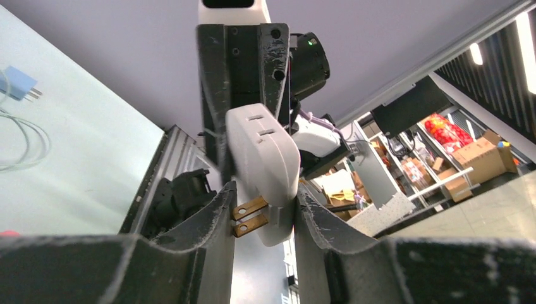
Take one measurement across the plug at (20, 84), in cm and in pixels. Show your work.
Real size ≈ 4.6 cm
Edges: (13, 98), (26, 75)
Apparent size = sqrt((26 - 13)^2 + (98 - 75)^2) = 26 px
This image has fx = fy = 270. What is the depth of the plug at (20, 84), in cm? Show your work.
Depth = focal length * real size / apparent size = 270 * 4.6 / 26 = 47.8 cm
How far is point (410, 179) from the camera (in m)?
3.873
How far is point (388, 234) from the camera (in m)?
3.996
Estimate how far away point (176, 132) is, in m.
0.781
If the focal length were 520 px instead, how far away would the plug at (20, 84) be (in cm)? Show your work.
Depth = focal length * real size / apparent size = 520 * 4.6 / 26 = 92.0 cm
